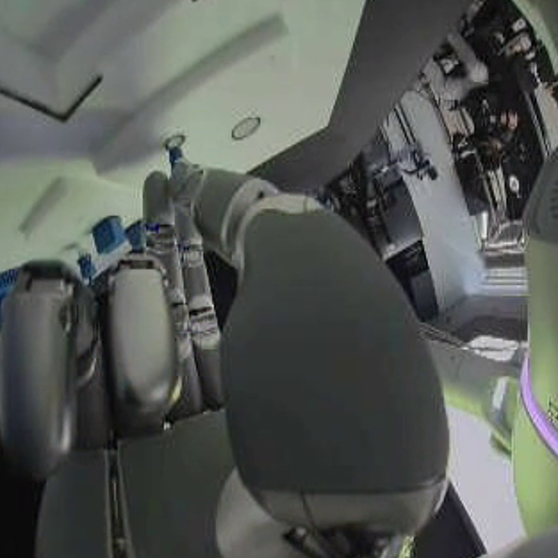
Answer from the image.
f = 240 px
Which is nearer in depth, the point at (138, 157) or the point at (118, 141)?
(A) the point at (118, 141)
(B) the point at (138, 157)
(A) the point at (118, 141)
More than 40 mm between the camera and the point at (32, 189)?
(A) No
(B) Yes
(B) Yes
The point at (145, 148) nearer to the lens than the point at (170, 72)?
(A) Yes
(B) No
(B) No
Depth of the point at (391, 75) from the viewer?
(A) 199 mm
(B) 96 mm
(A) 199 mm
